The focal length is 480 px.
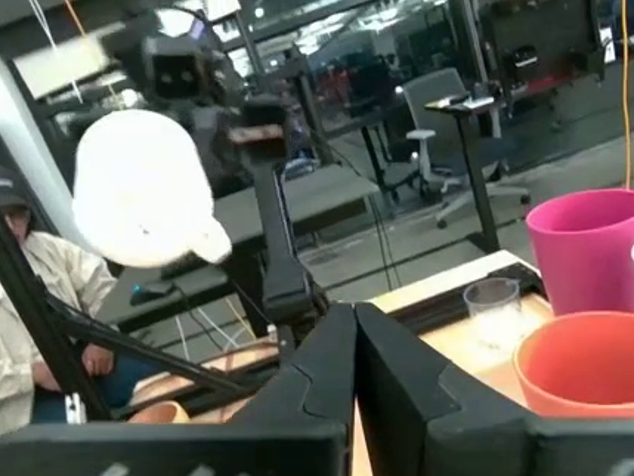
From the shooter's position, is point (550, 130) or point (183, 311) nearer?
point (183, 311)

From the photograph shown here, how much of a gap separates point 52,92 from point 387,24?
2626 mm

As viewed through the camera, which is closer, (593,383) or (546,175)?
(593,383)

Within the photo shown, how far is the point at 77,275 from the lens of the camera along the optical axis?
5.667 ft

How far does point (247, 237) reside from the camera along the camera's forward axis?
1.185m

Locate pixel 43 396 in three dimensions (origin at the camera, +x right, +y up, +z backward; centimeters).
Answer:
(-84.4, -49.0, -145.8)

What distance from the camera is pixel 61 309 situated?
72.0 centimetres

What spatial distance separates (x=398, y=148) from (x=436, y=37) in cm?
92.7

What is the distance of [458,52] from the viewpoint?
393.9cm

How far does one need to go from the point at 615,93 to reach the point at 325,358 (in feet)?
15.687

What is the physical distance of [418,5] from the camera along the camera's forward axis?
12.488 ft

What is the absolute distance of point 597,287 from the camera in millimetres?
313

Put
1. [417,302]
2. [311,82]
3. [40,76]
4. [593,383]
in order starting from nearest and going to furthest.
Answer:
[593,383] → [417,302] → [311,82] → [40,76]

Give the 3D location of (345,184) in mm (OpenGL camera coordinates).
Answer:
(80, 154, -1371)

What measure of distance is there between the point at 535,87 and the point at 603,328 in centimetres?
235.2

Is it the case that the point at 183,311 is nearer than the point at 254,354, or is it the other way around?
the point at 254,354

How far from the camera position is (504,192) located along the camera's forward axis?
3691 millimetres

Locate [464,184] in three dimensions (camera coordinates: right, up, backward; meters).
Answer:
(1.165, 0.425, -3.794)

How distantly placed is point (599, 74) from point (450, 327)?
7.042 feet

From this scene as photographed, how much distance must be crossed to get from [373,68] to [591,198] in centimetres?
376.4

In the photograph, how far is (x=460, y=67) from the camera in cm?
396.2

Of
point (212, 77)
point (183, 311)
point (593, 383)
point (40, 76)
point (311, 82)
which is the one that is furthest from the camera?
point (40, 76)

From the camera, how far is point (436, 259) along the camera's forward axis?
3.202 metres
